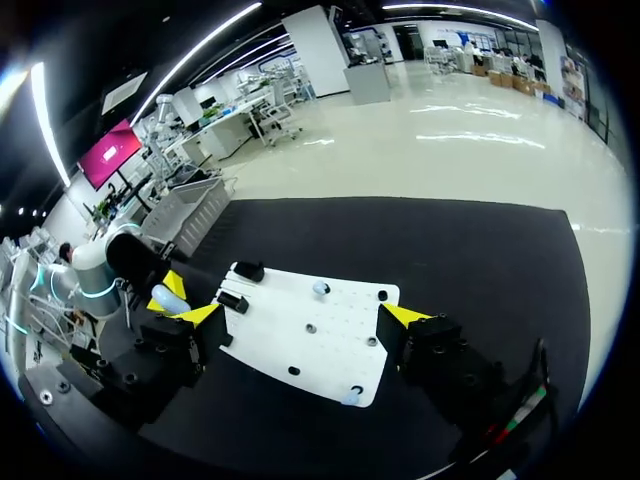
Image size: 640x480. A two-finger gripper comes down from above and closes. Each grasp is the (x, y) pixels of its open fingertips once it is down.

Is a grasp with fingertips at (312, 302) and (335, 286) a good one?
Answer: Yes

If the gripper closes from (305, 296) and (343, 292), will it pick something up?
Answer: Yes

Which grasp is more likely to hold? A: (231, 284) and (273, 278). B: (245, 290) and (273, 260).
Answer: B

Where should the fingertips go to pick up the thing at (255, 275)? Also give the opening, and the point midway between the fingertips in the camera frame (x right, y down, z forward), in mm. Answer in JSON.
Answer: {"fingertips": [[233, 276], [274, 272]], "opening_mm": 85, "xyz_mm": [-93, 69, 344]}

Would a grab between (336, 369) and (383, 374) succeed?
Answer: No

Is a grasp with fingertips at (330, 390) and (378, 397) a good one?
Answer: Yes

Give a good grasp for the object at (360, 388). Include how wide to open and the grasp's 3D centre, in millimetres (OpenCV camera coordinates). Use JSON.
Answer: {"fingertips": [[338, 391], [371, 397]], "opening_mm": 38, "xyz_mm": [50, 174, 176]}

